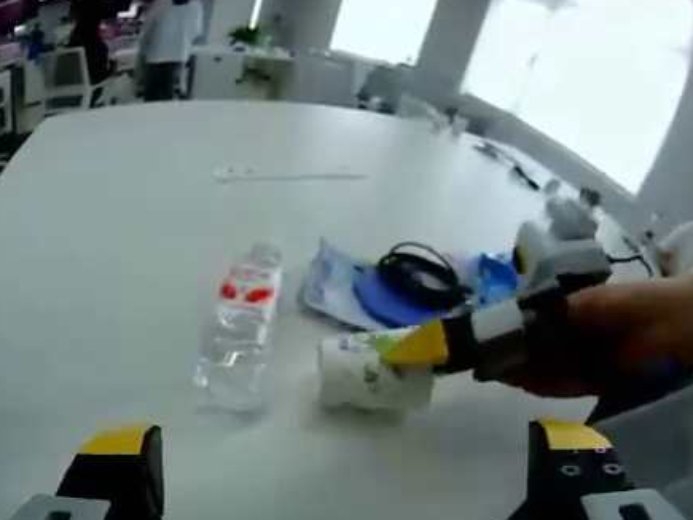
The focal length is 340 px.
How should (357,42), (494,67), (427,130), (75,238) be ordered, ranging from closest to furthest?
1. (75,238)
2. (427,130)
3. (494,67)
4. (357,42)

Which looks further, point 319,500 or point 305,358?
point 305,358

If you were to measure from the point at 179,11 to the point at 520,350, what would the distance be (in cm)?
289.8

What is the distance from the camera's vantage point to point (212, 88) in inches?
107.03

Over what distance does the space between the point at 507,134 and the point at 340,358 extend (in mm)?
2776

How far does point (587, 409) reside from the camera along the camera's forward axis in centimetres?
32.1

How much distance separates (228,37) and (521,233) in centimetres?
389.4

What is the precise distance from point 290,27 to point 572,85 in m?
4.72

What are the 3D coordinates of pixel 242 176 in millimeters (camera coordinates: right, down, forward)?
(-174, -144, 544)

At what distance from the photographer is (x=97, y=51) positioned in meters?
1.63

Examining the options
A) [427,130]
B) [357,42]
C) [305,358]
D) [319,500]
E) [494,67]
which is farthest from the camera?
[357,42]

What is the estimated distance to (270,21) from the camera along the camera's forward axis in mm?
4661

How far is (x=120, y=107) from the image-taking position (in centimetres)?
76.4

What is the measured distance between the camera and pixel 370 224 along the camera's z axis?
52.0cm

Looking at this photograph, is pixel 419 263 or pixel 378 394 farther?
pixel 419 263

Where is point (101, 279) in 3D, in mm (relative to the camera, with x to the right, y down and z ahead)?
(-260, 17, 289)

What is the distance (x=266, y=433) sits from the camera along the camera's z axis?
22.6cm

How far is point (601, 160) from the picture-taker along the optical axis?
5.954ft

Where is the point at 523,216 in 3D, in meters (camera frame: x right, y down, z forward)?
(0.468, -0.122, 0.804)

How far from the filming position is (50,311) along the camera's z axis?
23.6 centimetres

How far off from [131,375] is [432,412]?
10.47 inches

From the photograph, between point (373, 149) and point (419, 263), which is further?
point (373, 149)

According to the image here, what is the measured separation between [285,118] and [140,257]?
0.70 meters
